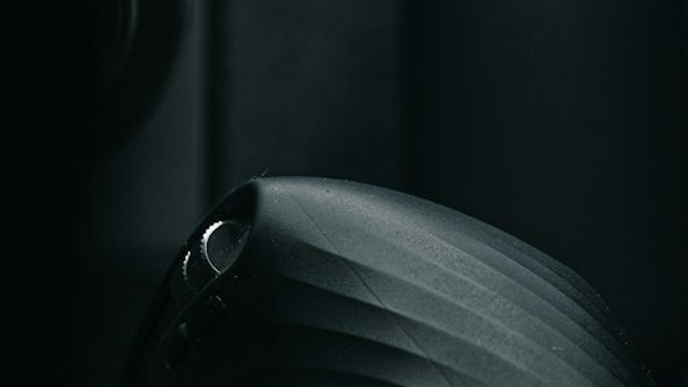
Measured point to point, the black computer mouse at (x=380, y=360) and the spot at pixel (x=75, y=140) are 4.6 in apart.
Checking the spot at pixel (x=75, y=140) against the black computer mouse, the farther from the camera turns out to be the black computer mouse.
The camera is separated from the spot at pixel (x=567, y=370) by 16.6 in.
